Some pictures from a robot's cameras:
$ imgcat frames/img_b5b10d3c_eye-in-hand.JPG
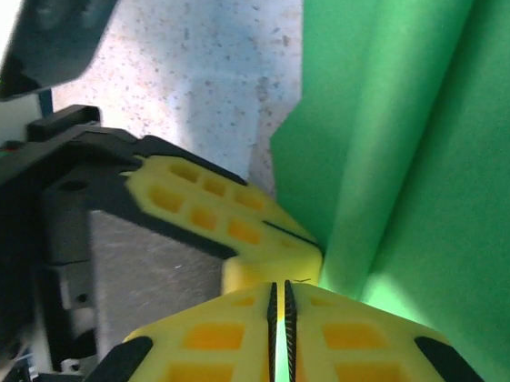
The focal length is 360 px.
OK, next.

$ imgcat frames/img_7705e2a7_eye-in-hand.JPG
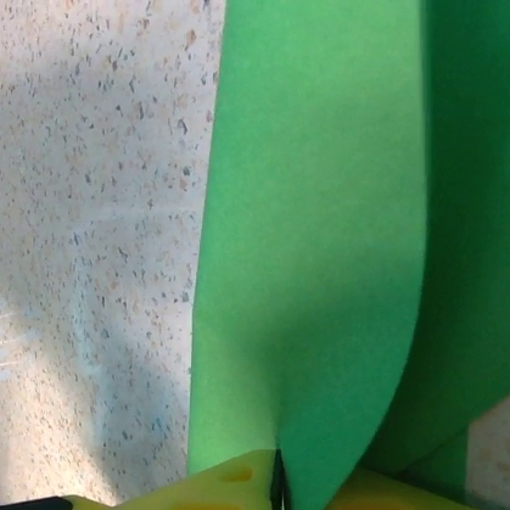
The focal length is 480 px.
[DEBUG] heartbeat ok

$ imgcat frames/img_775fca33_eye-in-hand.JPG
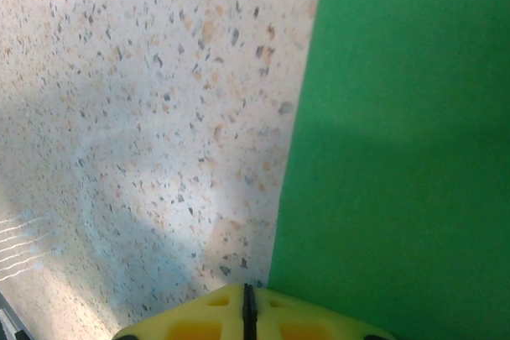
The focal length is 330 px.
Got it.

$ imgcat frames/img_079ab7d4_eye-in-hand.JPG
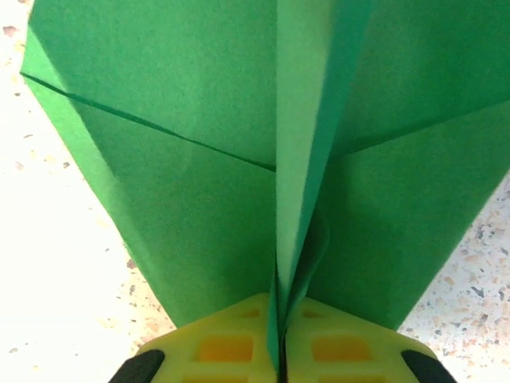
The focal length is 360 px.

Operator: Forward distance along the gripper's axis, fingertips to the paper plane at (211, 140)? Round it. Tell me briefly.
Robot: That'd be 1 centimetre.
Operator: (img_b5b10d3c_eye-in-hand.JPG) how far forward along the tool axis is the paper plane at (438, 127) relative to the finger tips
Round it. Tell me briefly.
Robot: Roughly 1 centimetre ahead of the tips.
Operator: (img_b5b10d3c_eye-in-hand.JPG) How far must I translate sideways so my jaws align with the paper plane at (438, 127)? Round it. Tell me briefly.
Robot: Approximately 4 centimetres right.
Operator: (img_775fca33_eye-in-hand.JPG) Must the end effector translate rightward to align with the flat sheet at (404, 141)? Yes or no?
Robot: yes
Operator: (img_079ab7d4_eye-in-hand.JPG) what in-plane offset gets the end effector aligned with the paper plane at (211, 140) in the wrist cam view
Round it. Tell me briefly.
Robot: That's 2 centimetres left and 4 centimetres up.
